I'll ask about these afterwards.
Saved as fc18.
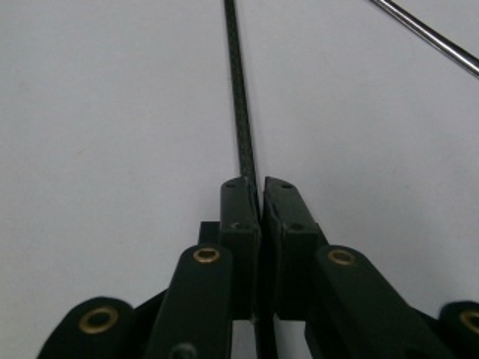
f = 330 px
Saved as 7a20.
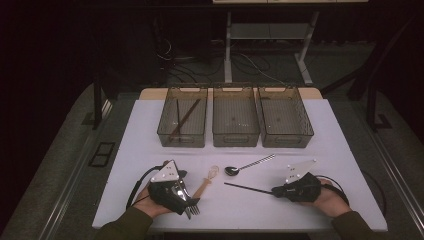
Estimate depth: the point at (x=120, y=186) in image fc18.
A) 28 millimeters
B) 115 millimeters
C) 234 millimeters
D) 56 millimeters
B

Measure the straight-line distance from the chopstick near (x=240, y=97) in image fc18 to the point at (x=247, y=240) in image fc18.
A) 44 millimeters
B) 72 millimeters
B

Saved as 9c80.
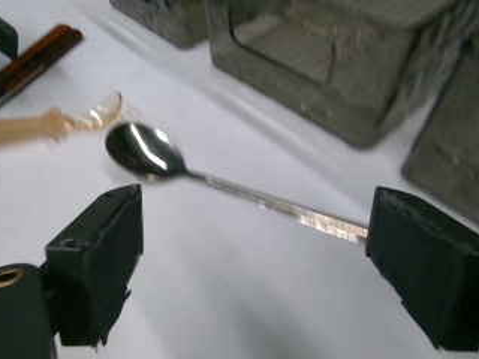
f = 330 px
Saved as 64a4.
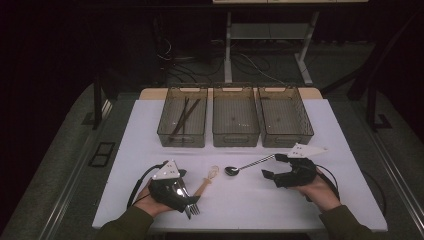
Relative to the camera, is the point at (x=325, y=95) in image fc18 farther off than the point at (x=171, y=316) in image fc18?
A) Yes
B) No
A

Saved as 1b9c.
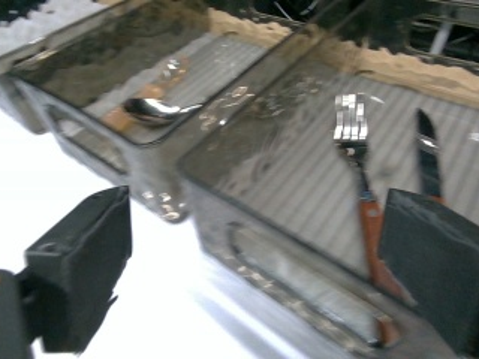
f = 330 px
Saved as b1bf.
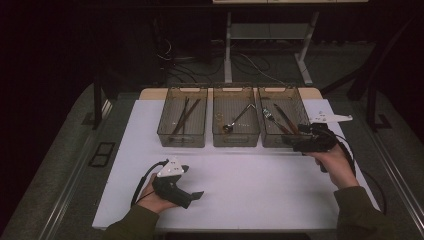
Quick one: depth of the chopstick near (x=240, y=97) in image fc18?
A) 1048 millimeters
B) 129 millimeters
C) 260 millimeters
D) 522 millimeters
B

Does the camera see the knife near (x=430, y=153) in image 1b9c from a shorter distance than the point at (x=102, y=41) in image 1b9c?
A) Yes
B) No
A

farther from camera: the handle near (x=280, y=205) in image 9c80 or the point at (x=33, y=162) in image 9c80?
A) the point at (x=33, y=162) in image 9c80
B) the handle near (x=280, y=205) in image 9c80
A

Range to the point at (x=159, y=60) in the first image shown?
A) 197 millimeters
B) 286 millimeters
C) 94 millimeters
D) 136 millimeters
D

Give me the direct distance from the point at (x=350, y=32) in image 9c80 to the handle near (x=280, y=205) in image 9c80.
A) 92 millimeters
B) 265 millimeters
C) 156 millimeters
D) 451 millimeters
A

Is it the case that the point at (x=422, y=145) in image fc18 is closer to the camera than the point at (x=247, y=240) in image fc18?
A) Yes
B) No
B

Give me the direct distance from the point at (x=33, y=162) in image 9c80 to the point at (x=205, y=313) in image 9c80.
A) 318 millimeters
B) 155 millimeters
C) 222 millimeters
B

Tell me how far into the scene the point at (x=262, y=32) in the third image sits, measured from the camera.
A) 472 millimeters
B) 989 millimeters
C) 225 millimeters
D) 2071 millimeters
C

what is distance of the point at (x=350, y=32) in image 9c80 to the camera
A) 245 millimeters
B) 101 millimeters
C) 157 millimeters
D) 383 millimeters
C

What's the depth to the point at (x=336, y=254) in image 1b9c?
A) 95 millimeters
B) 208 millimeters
B

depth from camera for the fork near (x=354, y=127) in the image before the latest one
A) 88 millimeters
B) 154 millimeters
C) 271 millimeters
C

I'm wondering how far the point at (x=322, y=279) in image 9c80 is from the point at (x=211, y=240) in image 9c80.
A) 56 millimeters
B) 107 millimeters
A

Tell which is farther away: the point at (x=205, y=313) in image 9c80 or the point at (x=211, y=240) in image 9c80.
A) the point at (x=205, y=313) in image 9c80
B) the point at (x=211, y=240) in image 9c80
B

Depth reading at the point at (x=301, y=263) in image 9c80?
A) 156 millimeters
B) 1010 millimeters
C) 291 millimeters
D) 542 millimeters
A

